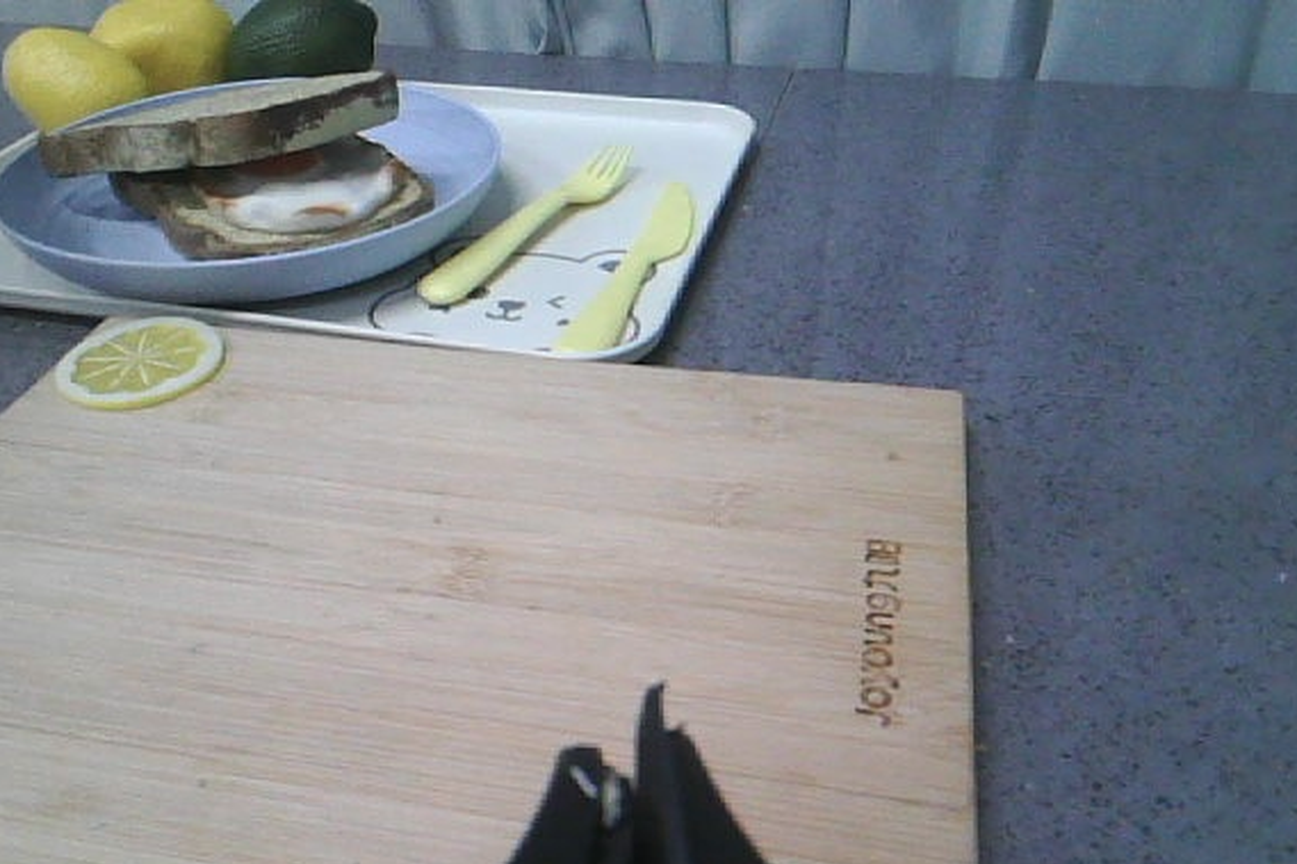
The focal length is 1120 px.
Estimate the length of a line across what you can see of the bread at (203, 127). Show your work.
Real span: about 16.2 cm
Opposite edges: (39, 148), (396, 103)
Apparent span = sqrt((396 - 39)^2 + (148 - 103)^2) = 360 px
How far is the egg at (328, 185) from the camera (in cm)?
46.5
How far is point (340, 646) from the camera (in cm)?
30.2
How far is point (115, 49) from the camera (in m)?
0.587
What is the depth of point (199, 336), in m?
0.421
